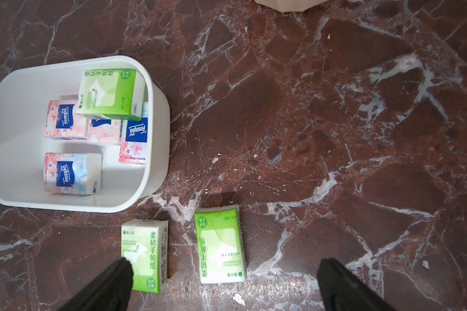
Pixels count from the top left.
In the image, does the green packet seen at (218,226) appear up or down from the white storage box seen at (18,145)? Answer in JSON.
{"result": "down"}

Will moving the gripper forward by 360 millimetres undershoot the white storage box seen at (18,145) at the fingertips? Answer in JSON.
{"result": false}

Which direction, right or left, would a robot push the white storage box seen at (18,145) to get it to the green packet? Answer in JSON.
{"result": "right"}

